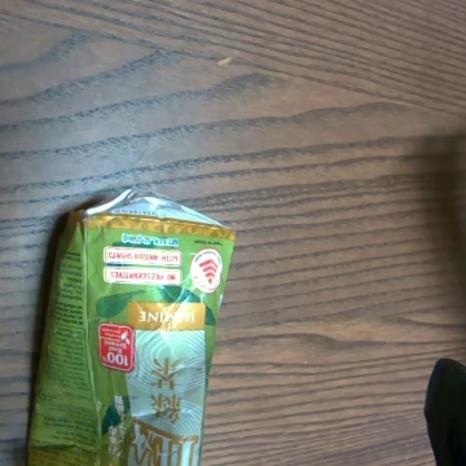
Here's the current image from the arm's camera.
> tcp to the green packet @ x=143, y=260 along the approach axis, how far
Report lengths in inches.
about 1.7in
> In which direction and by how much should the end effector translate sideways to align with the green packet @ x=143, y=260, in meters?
0.017m to the left
